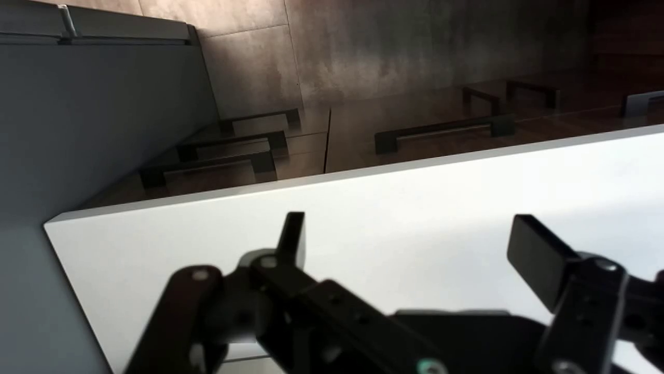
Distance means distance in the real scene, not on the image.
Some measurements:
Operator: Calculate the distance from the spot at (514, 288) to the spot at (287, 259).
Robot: about 52.7 cm
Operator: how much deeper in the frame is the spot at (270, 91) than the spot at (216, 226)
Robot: about 77.7 cm
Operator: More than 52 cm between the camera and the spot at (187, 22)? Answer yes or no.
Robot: yes
